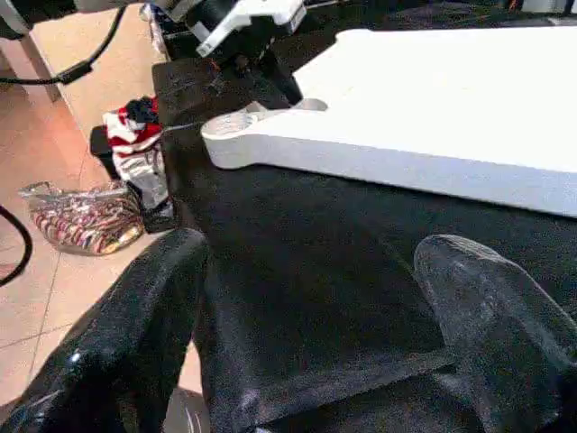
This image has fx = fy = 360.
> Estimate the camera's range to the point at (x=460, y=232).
9.5 inches
